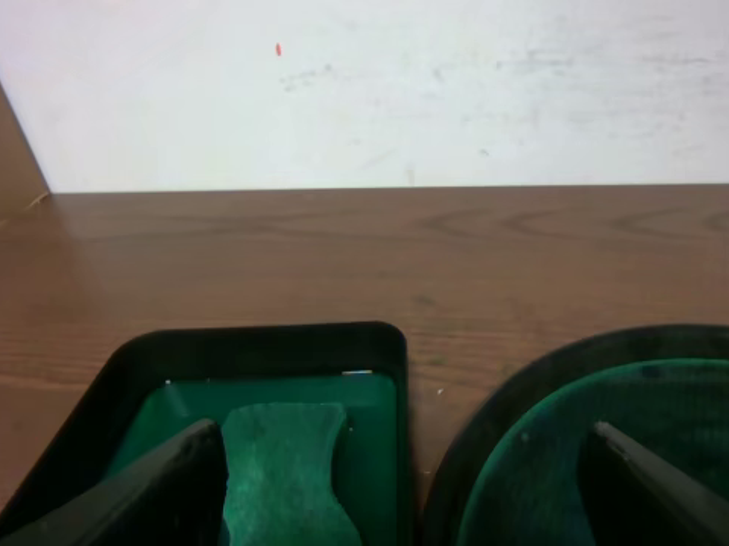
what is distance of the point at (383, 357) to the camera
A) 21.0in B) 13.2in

B

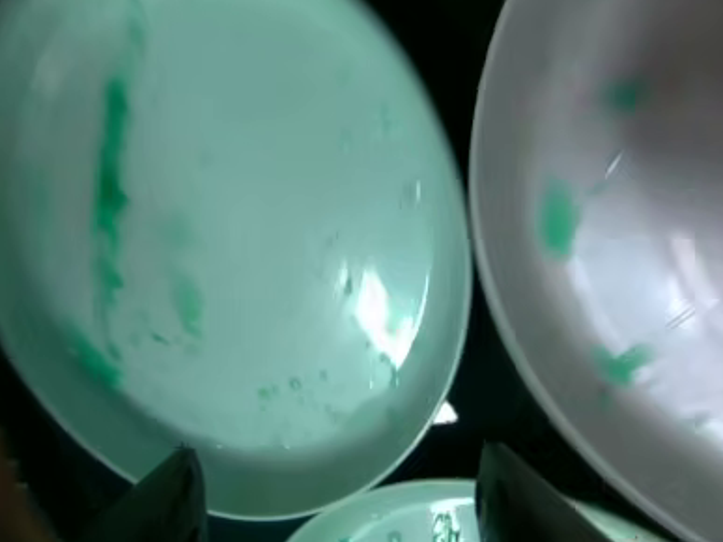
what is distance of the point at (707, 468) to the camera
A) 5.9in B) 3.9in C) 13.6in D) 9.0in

A

